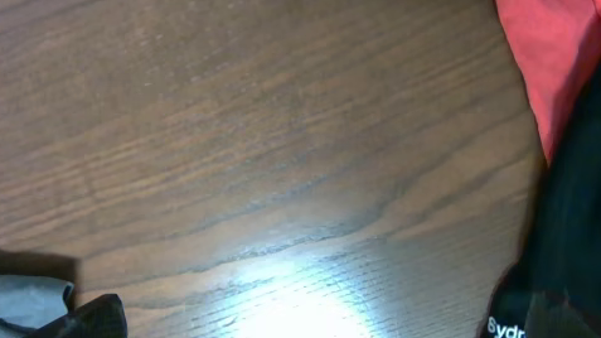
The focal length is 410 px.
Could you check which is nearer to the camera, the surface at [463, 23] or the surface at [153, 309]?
The surface at [463, 23].
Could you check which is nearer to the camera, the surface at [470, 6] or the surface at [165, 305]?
The surface at [470, 6].
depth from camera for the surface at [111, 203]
265 mm.
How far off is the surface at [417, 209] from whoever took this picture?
248 mm.
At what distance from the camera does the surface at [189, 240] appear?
264 mm.
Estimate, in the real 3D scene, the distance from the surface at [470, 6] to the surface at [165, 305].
264 mm.
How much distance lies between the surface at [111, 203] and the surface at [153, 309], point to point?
74 mm.
